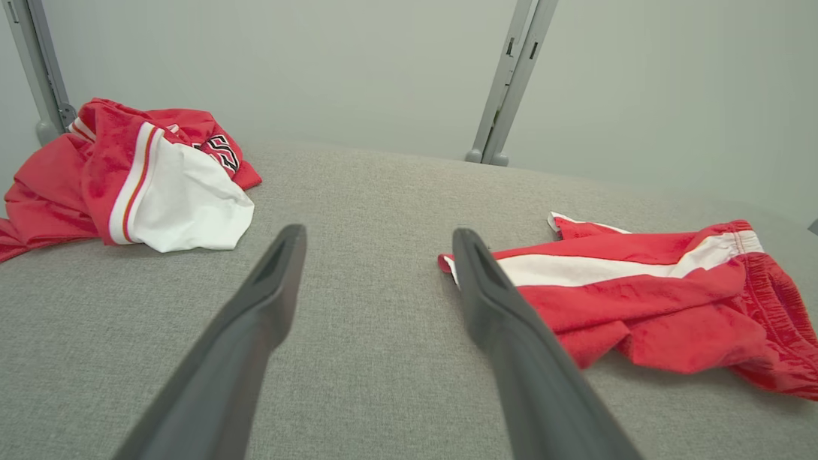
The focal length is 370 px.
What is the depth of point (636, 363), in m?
0.252
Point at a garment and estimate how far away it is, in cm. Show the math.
Position in the image: (139, 179)
Endpoints: (110, 101), (119, 244)
Apparent size = √((119 − 110)² + (244 − 101)²) = 143 px
True size ≈ 11.9 cm
Depth = focal length × true size ÷ apparent size = 370 × 11.9 ÷ 143 = 30.8 cm
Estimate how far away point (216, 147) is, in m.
0.398
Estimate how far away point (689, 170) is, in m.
0.932
